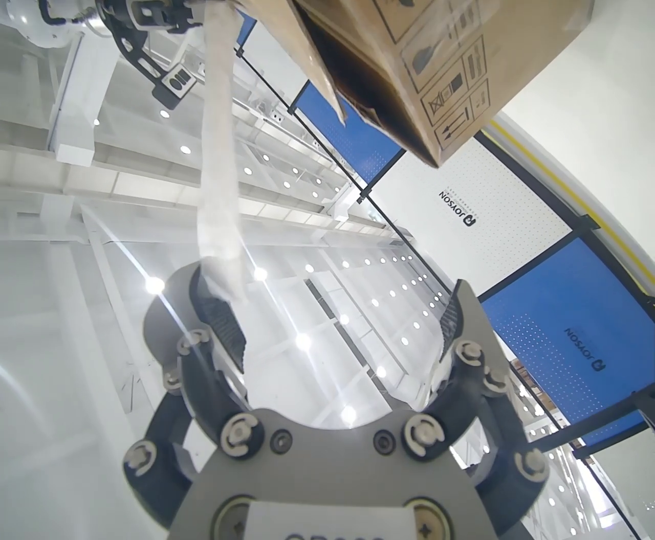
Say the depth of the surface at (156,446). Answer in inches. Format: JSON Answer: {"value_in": 2.5}
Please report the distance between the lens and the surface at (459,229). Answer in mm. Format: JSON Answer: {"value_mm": 2117}
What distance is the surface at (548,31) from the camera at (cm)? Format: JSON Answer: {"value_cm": 14.5}
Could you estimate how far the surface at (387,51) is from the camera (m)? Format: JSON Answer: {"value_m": 0.111}
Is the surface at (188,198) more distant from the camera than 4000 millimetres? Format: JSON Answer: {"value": true}
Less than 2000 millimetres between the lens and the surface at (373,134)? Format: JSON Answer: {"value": false}
